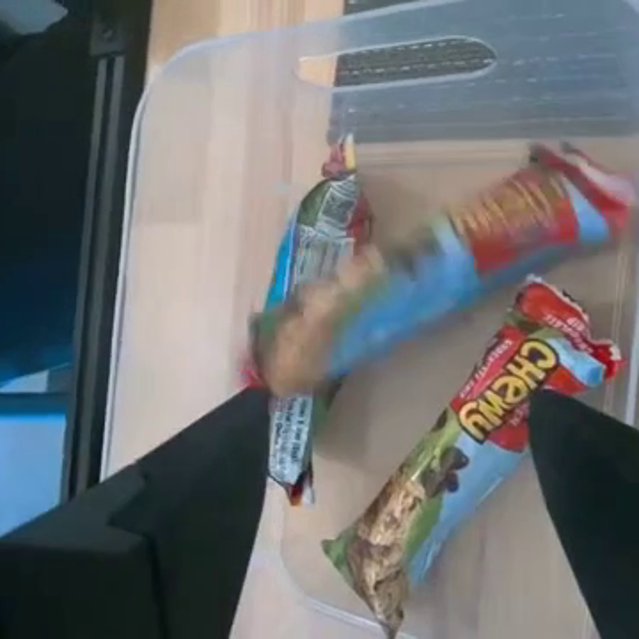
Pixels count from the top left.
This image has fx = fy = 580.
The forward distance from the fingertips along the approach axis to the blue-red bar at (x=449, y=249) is 7 centimeters.
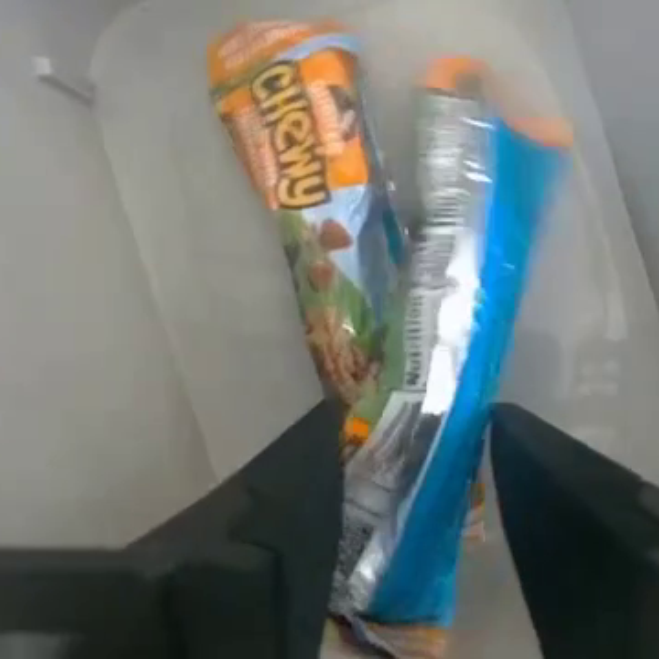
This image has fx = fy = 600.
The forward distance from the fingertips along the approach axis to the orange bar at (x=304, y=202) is 4 centimeters.
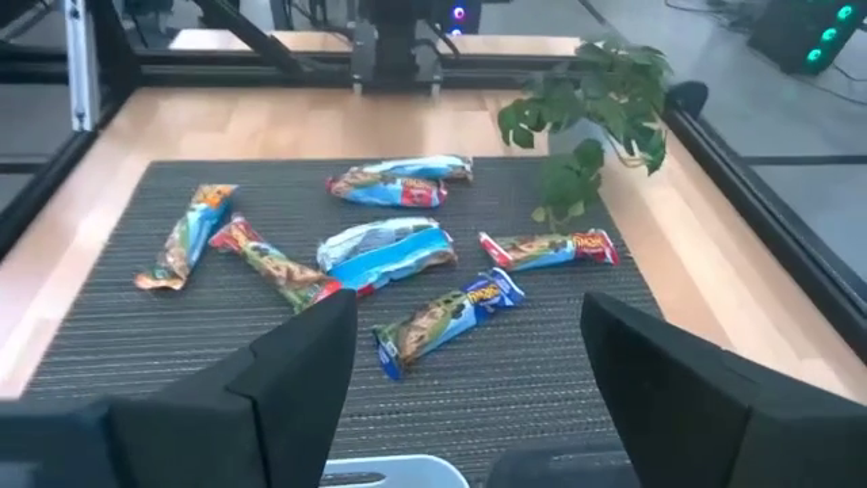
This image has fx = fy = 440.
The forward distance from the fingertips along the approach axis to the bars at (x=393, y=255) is 25 centimeters.
